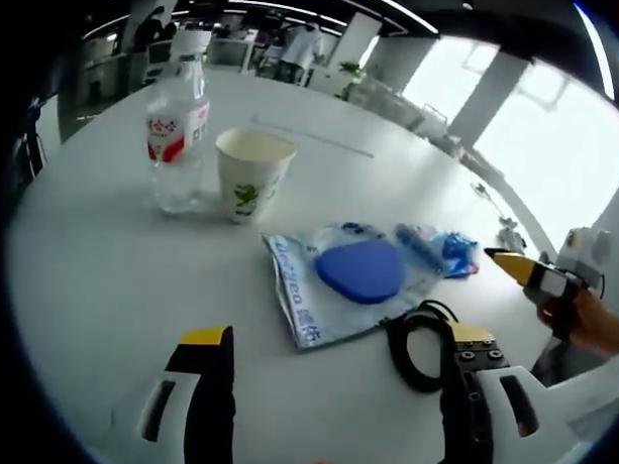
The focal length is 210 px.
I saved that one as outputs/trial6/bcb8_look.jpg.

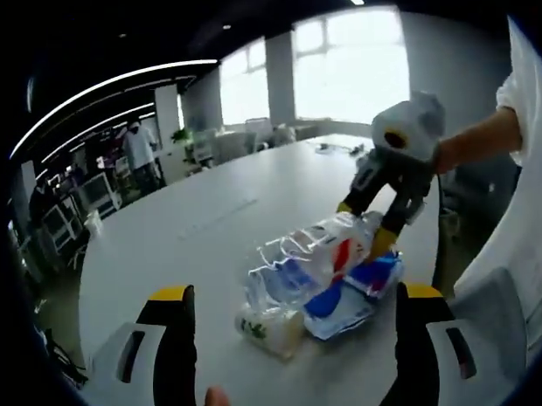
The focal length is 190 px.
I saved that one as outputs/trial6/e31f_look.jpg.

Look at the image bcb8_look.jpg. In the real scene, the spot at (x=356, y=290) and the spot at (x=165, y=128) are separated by 0.223m, point to point.
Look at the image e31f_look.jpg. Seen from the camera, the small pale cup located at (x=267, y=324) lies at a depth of 0.199m.
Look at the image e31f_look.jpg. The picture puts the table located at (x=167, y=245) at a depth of 0.468m.
